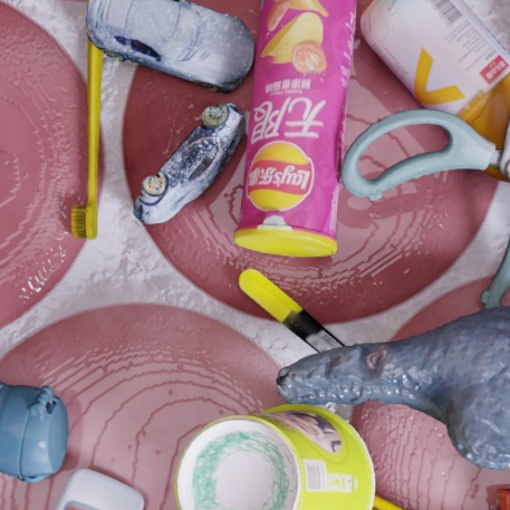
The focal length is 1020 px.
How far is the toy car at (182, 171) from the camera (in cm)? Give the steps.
Endpoints: (240, 111), (141, 222)
Actual span: about 10.4 cm
Span in the image = sqrt((240 - 141)^2 + (222 - 111)^2) = 149 px
Depth = focal length * actual span / span in the image = 1020 * 10.4 / 149 = 71.2 cm
